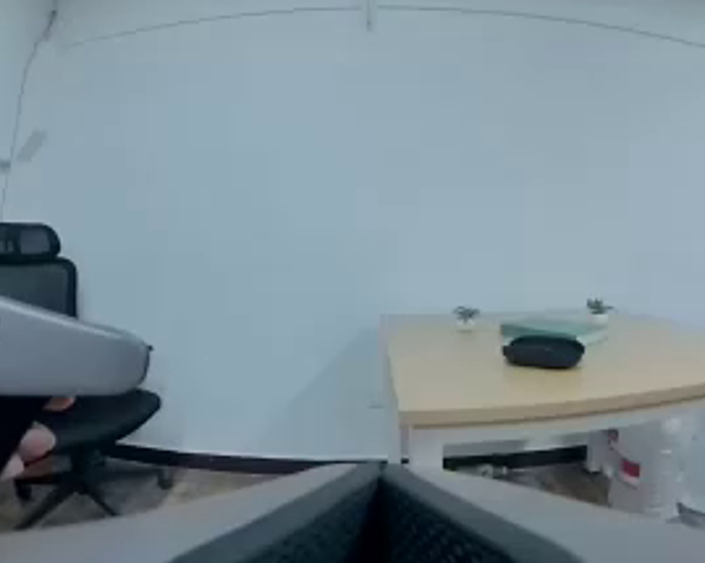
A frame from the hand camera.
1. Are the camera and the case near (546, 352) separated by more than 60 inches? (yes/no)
No
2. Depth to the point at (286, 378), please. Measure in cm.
Approx. 173.3 centimetres
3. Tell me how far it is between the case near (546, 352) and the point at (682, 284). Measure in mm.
Approx. 1529 millimetres
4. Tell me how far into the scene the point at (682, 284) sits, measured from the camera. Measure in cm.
Approx. 160.6 centimetres
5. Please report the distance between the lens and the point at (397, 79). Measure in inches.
Approx. 64.2 inches
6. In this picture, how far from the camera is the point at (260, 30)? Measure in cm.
Approx. 165.5 centimetres
